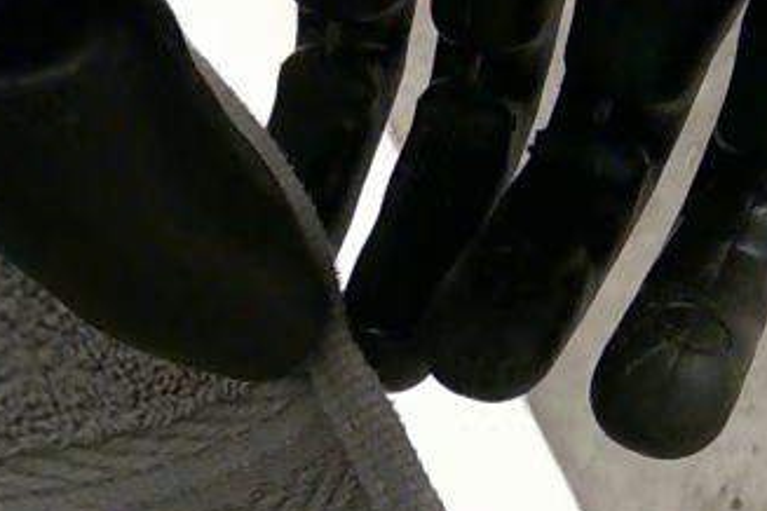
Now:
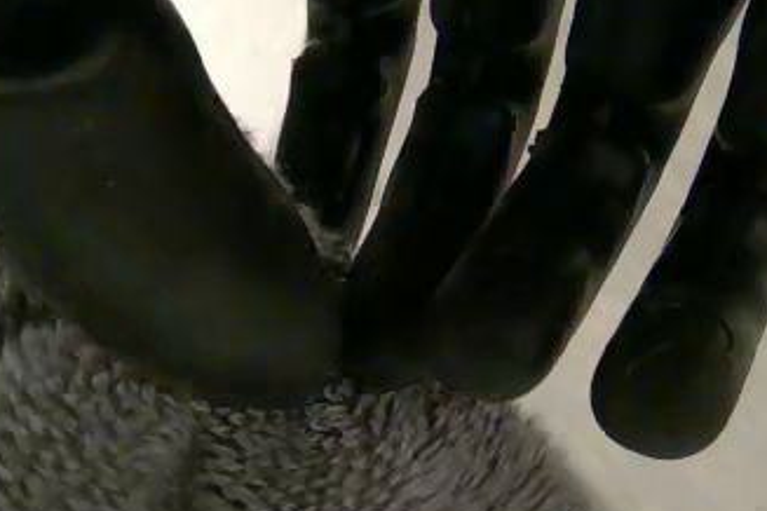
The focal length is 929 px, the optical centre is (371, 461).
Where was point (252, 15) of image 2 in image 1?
out of view
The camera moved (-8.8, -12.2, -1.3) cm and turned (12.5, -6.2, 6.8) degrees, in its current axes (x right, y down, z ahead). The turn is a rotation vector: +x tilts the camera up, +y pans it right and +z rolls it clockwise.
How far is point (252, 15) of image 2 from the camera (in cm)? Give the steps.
Match in image 1: out of view, so can't triangulate
Estimated depth ≈ 79.8 cm
